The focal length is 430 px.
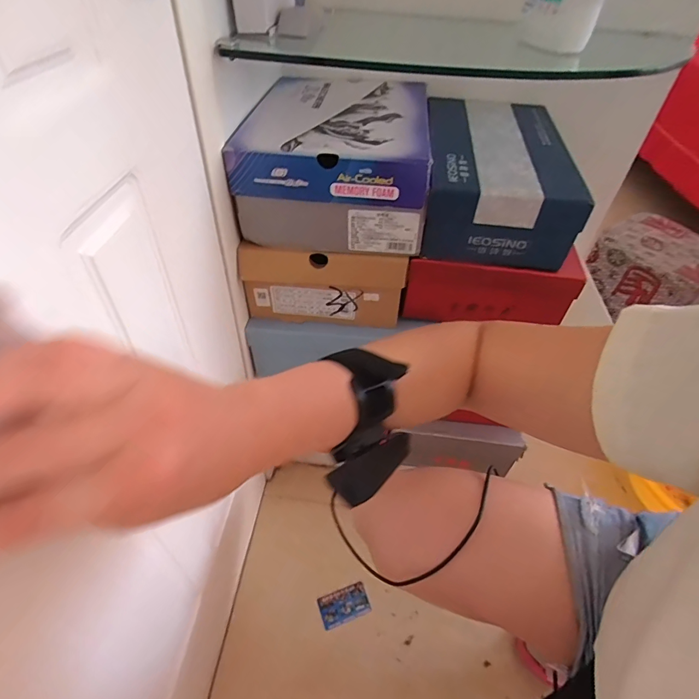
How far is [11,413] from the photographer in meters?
0.145

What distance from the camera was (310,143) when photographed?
0.489 meters

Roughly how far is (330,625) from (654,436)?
2.262ft

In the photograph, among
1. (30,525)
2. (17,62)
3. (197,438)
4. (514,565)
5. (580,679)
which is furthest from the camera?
(514,565)

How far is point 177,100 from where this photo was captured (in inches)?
14.64

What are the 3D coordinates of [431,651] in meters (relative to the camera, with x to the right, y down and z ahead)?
(0.139, 0.508, 0.719)

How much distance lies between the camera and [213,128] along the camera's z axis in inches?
17.28

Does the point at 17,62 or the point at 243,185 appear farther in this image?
the point at 243,185

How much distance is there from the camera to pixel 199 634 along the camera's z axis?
0.692 metres

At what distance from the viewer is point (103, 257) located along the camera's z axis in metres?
0.297

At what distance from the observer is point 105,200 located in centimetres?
29.6

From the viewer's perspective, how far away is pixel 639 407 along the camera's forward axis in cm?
24.6

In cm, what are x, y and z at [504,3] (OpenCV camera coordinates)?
(18.6, -41.6, 51.3)

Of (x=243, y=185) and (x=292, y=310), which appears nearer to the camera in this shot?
(x=243, y=185)

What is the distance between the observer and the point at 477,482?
0.581m

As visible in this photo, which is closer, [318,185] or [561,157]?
[318,185]

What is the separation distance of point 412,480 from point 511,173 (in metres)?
0.422

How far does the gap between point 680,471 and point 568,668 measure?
39.1 centimetres

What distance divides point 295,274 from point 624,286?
1.009m

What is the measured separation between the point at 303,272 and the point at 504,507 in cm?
40.0

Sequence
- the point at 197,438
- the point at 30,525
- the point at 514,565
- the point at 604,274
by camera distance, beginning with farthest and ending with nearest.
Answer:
the point at 604,274, the point at 514,565, the point at 197,438, the point at 30,525

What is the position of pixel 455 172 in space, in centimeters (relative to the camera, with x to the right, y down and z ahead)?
(12.4, -20.8, 50.1)

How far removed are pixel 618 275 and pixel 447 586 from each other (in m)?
1.002
